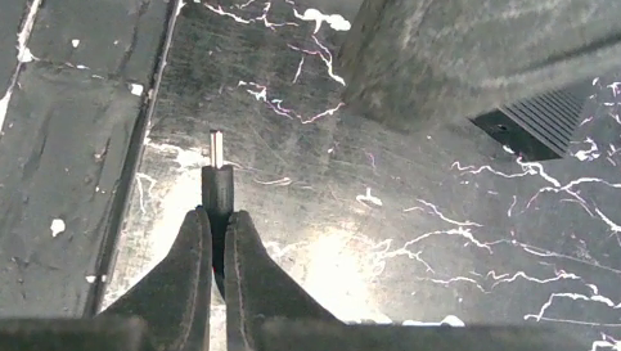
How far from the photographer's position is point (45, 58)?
253 millimetres

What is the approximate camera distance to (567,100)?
1.175 ft

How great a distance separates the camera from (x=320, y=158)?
0.314 metres

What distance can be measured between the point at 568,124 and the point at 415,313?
0.475 ft

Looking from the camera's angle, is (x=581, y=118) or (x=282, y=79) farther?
(x=581, y=118)

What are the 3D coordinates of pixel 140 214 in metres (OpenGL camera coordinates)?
(-0.085, -0.019, -0.270)

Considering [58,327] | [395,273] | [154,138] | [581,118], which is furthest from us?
[581,118]

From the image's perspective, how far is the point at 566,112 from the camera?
356 mm

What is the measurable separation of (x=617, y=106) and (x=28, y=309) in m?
0.394

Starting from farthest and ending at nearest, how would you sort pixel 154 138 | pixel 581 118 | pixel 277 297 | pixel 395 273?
1. pixel 581 118
2. pixel 395 273
3. pixel 154 138
4. pixel 277 297

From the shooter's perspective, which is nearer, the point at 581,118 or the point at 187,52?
the point at 187,52

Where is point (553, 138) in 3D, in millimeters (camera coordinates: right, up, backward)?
(140, 22, -349)

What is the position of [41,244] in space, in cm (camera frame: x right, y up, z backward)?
(-12.8, -3.3, -25.1)

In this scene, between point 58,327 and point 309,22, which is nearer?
point 58,327

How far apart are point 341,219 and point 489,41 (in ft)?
0.797

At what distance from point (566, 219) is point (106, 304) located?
0.294m

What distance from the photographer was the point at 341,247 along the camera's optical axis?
318 mm

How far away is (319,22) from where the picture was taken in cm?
31.5

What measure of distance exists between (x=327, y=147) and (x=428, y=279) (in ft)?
0.330

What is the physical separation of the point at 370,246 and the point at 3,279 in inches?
7.66

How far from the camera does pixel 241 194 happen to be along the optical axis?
29.3 centimetres

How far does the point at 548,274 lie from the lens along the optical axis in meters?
0.383

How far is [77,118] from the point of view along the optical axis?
0.851 ft
